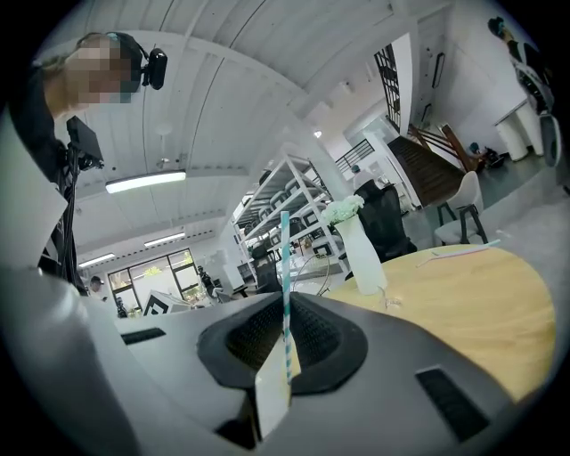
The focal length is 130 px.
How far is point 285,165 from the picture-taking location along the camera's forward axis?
155.5 centimetres

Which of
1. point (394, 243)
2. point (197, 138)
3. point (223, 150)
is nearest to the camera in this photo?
point (394, 243)

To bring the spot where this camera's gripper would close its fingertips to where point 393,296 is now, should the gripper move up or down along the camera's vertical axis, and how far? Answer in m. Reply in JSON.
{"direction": "down", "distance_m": 0.129}

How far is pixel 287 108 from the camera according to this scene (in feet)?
5.674

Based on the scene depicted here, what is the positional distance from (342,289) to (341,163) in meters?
7.453

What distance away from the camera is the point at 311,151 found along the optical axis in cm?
173.4

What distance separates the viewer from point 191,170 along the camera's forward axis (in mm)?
2050

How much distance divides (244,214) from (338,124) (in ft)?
22.959

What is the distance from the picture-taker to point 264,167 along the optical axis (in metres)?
2.647

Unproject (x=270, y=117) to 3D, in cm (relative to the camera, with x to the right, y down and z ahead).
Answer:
(-26.6, -179.5, 182.4)

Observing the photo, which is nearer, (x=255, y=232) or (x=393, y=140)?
(x=255, y=232)

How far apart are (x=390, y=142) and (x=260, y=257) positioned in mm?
6870

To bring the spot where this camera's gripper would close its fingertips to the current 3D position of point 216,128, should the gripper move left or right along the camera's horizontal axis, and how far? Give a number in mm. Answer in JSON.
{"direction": "left", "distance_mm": 1025}

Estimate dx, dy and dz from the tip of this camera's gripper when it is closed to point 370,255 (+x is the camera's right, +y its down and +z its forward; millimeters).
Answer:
(248, 27, 238)

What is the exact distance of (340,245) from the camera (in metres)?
1.421

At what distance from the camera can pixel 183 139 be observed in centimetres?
143.7

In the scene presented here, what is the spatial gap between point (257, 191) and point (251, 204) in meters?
0.332

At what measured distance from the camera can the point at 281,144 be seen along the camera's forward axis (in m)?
2.121

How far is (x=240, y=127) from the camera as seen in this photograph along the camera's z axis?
1.784 metres

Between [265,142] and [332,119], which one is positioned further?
[332,119]

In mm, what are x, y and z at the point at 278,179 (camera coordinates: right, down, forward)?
(-117, -669, 1817)

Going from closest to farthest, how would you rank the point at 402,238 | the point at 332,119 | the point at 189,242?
the point at 402,238, the point at 189,242, the point at 332,119

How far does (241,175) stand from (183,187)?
49.56 inches

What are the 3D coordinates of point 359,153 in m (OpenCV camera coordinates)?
(3.624, -3.676, 5.748)

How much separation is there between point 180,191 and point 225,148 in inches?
54.76

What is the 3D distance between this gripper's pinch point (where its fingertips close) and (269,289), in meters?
1.667

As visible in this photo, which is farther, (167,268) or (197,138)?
(167,268)
